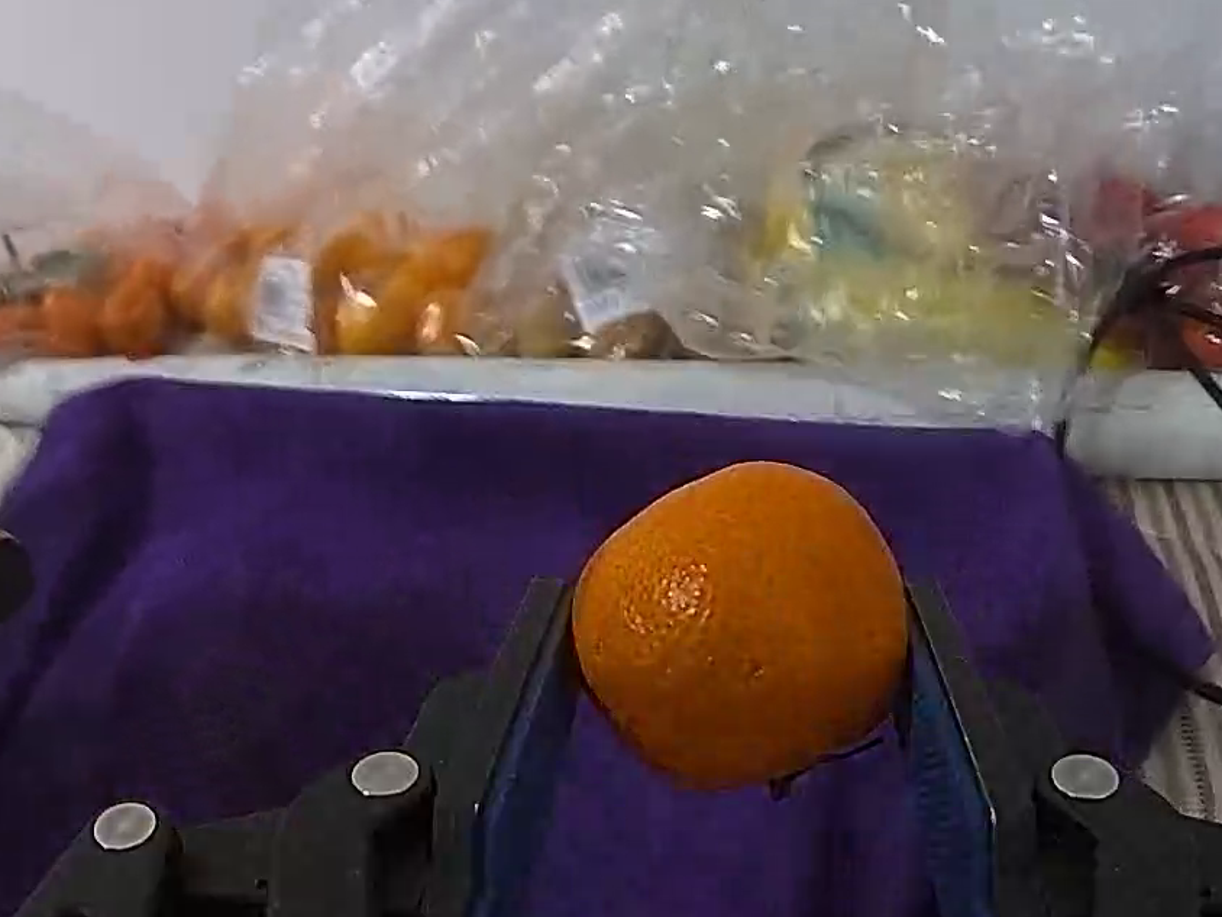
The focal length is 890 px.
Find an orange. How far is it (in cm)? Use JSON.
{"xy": [737, 619], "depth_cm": 9.7}
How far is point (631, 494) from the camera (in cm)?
24.8
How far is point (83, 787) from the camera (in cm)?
18.0
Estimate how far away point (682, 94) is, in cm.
31.6
